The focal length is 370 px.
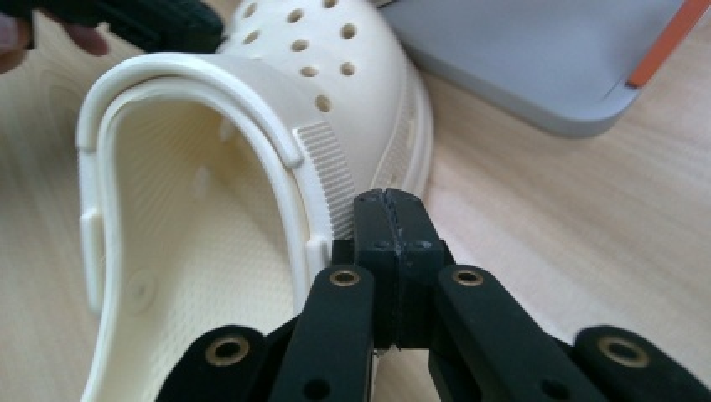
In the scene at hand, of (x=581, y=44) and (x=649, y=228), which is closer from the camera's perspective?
(x=649, y=228)

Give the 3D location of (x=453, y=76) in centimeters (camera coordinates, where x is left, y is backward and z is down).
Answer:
(-5.5, -20.3, -7.0)

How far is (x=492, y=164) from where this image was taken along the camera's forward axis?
0.584ft

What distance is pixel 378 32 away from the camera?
0.156m

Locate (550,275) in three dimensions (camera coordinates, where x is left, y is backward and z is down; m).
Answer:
(-0.081, -0.150, 0.031)

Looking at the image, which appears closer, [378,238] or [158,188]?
[378,238]

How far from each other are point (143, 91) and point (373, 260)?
0.101 m

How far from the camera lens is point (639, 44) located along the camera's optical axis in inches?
7.02

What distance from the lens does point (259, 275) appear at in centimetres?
17.6

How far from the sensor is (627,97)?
0.165 m

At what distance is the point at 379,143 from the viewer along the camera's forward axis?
13.4 centimetres

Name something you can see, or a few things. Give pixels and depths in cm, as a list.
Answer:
- clog (324, 168): 9.7 cm

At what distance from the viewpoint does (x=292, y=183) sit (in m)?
0.096

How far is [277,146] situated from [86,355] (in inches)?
6.58

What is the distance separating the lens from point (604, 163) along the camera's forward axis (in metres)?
0.166

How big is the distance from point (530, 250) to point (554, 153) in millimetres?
52

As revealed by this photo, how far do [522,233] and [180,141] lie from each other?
0.494 ft

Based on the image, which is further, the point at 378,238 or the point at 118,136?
the point at 118,136
